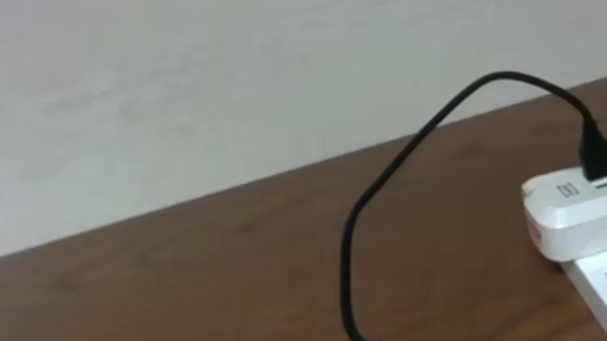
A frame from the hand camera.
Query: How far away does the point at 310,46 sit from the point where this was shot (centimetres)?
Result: Approximately 57.2 centimetres.
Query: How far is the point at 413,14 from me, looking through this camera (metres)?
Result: The camera is 0.554 metres from the point at 413,14.
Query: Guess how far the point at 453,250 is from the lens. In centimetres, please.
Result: Roughly 38.7 centimetres.
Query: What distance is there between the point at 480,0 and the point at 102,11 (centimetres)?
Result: Approximately 35.8 centimetres.
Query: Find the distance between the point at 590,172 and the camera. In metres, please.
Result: Looks like 0.308 metres.
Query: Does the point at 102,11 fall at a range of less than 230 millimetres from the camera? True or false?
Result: false
